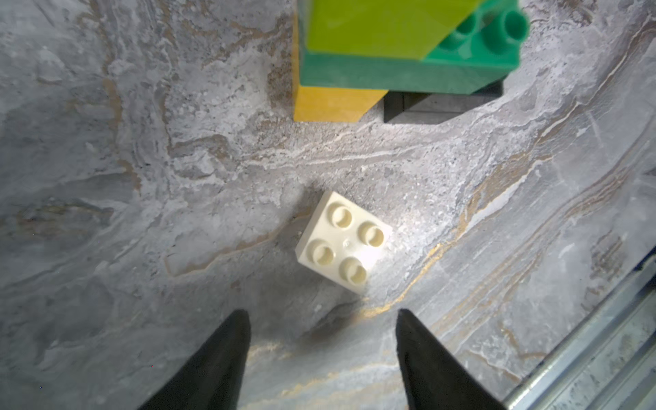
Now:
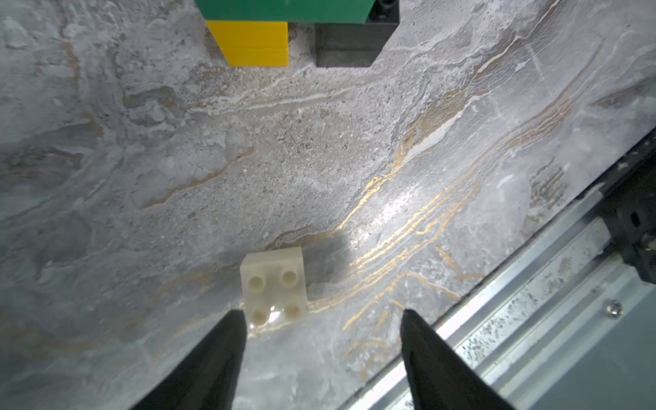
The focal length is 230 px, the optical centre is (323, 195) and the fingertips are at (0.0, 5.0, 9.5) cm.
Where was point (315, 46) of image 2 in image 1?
[384, 102]
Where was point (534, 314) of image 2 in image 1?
[596, 398]
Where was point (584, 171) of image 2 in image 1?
[641, 241]
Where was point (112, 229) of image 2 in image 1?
[139, 299]
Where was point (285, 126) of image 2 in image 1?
[346, 185]
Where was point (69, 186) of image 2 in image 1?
[92, 247]
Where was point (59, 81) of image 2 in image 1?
[96, 122]
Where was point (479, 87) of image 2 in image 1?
[542, 151]
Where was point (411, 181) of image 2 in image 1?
[474, 249]
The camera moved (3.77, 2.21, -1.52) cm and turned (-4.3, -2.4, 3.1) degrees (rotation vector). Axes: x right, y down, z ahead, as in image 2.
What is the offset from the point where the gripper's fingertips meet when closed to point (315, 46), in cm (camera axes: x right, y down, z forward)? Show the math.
Same point in image 1: (384, 102)
Lens distortion: small
Without the rotation = (384, 102) rotated by (4.3, 2.4, -3.1) degrees = (391, 76)
Disparity in x = 391 - 315 = 76 px
Pixels from centre = 391 - 323 = 68 px
Depth = (focal length * move right - pixels from centre * move ahead) / disparity = (230 * 3.77 - 68 * (-1.52)) / 76 = (867.1 - (-103.36)) / 76 = 970.46 / 76 = 12.8 cm
Right of the camera ~ -0.4 cm
Down from the camera ~ -7.7 cm
Offset = (right, down, depth) - fingertips = (-0.4, -7.7, 12.8) - (0.0, 5.0, 9.5) = (-0.4, -12.7, 3.3) cm
Is that point where the fingertips would close? no
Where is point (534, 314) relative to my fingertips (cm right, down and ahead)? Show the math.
Same point in image 1: (596, 398)
Lens distortion: small
Without the rotation = (596, 398) rotated by (4.3, 2.4, -3.1) degrees = (613, 364)
Disparity in x = 613 - 534 = 79 px
Pixels from centre = 613 - 323 = 290 px
Depth = (focal length * move right - pixels from centre * move ahead) / disparity = (230 * 3.77 - 290 * (-1.52)) / 79 = (867.1 - (-440.8)) / 79 = 1307.9 / 79 = 16.6 cm
Right of the camera ~ 15.3 cm
Down from the camera ~ 8.1 cm
Offset = (right, down, depth) - fingertips = (15.3, 8.1, 16.6) - (0.0, 5.0, 9.5) = (15.3, 3.1, 7.1) cm
Is that point where the fingertips would close? no
